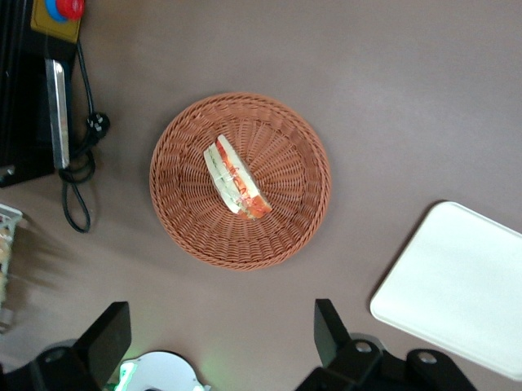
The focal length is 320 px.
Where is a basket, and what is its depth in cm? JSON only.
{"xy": [281, 237], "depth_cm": 56.2}
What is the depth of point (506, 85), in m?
0.502
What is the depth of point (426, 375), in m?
0.090
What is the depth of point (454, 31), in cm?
48.5
